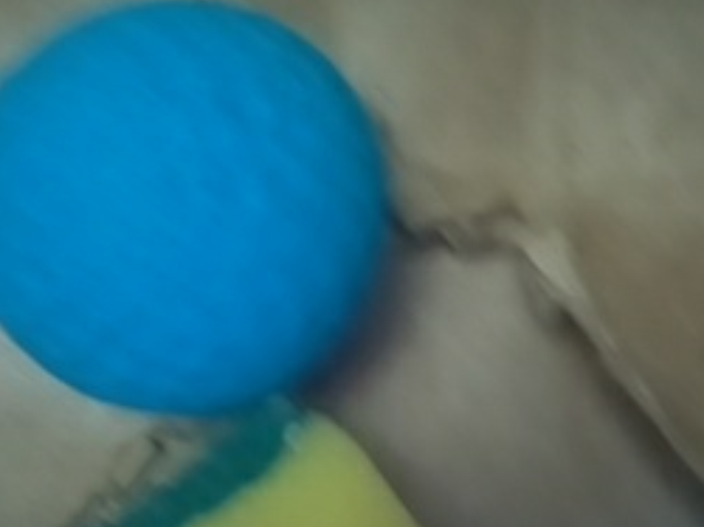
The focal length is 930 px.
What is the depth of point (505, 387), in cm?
11.3
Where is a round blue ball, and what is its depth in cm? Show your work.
Pixel: (167, 209)
Opposite edges: (32, 60), (329, 357)
Apparent size = √((329 - 32)² + (357 - 60)²) = 420 px
Real size ≈ 3.9 cm
Distance from the camera = focal length × real size / apparent size = 930 × 3.9 / 420 = 8.6 cm
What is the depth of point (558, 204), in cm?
11.2
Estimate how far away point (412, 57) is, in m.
0.111
